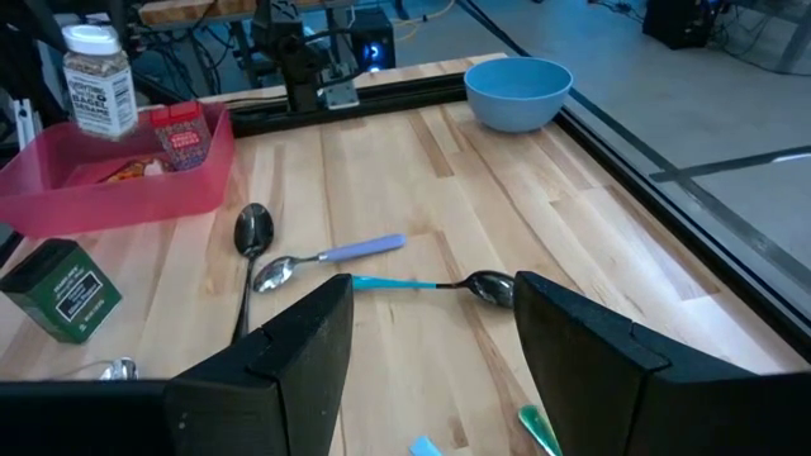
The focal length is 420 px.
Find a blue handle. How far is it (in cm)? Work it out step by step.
Location: (393, 241)
Endpoints: (320, 259), (405, 238)
Size in pixels = √((405 − 320)² + (259 − 238)²) = 88 px
True size ≈ 9.1 cm
Depth = focal length × true size / size in pixels = 420 × 9.1 / 88 = 43.4 cm
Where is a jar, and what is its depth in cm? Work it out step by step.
Location: (96, 62)
Endpoints: (90, 26), (109, 138)
Size in pixels = √((109 − 90)² + (138 − 26)²) = 114 px
True size ≈ 10.3 cm
Depth = focal length × true size / size in pixels = 420 × 10.3 / 114 = 37.9 cm
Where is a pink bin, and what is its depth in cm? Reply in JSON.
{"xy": [55, 202], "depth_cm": 46.3}
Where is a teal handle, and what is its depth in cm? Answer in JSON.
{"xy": [364, 283], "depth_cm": 39.6}
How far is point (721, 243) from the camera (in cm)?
38.8
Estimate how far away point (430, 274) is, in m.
0.41
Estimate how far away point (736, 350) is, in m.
0.33
